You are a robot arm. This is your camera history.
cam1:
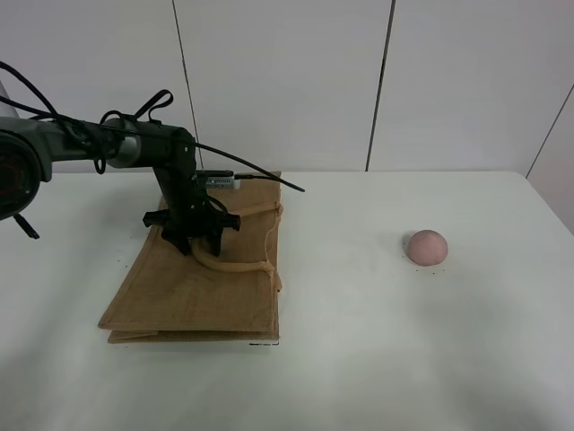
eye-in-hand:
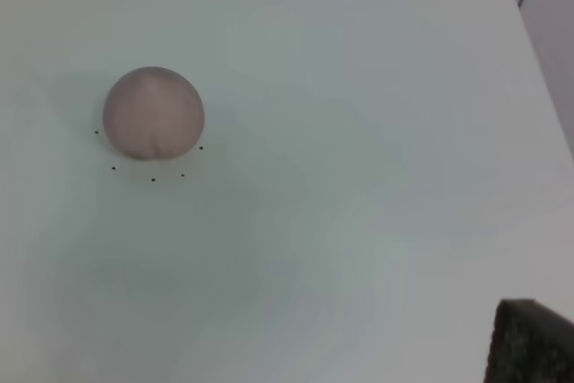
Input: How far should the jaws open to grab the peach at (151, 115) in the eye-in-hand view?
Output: 0.067 m
